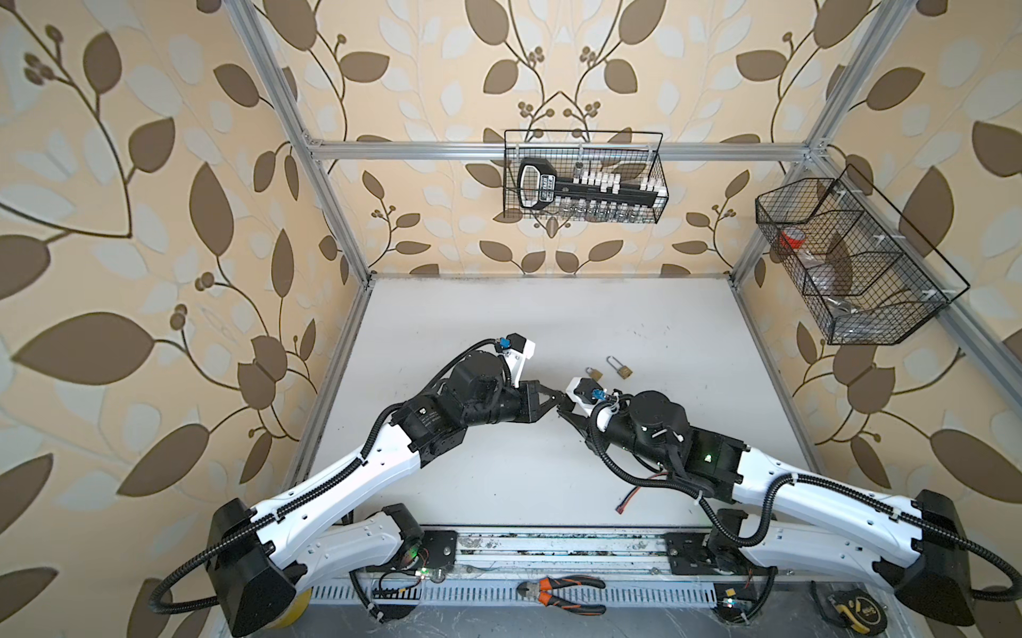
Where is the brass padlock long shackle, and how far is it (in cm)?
(624, 371), 100.6 cm
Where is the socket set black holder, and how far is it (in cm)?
(598, 190), 83.9 cm
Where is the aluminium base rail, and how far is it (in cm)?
(627, 566), 73.9 cm
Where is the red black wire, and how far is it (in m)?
(619, 510), 0.805 m
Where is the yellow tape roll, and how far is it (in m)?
(302, 602), 0.704 m
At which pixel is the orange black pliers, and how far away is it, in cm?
(540, 590), 70.7 cm
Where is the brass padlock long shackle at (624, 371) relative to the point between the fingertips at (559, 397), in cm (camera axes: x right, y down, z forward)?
19.2, -0.3, 30.3
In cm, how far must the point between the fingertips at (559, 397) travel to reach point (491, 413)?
15.5
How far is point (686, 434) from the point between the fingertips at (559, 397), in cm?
22.3
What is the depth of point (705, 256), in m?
1.200
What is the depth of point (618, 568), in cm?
74.1
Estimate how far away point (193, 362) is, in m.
0.646
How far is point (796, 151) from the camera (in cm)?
92.9
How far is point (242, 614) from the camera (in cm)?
39.2
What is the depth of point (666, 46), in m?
0.782
